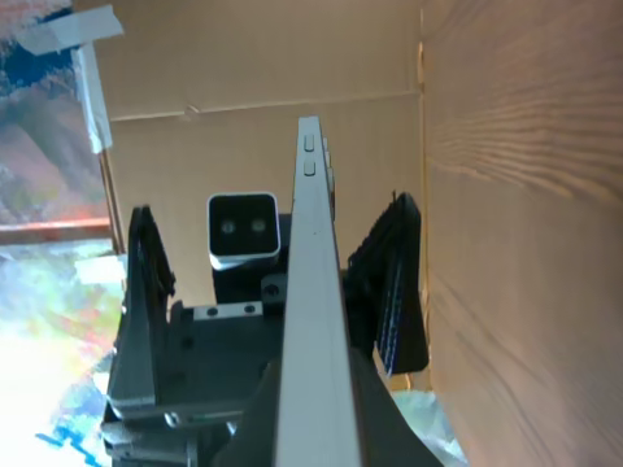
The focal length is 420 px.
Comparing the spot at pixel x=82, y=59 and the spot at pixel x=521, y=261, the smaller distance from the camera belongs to the spot at pixel x=521, y=261.
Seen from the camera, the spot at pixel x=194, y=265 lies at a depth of 84 cm.
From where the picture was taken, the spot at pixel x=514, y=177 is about 42 cm away.
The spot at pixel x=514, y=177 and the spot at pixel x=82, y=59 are 75 cm apart.
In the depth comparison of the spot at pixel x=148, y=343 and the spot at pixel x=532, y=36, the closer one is the spot at pixel x=148, y=343.
